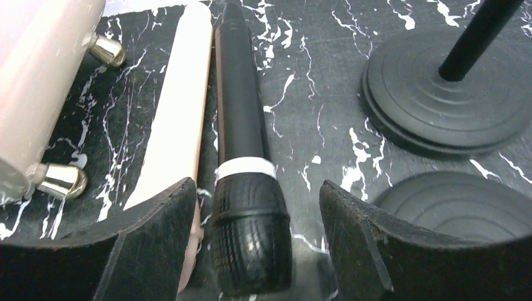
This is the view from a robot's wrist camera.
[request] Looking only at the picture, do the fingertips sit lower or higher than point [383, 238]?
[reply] Higher
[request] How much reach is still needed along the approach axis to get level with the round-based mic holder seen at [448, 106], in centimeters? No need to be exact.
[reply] 6 cm
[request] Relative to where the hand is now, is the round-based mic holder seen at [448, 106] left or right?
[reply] Right
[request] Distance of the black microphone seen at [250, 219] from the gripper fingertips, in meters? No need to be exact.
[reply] 0.02 m
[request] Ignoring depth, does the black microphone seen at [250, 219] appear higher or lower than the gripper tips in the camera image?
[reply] Lower
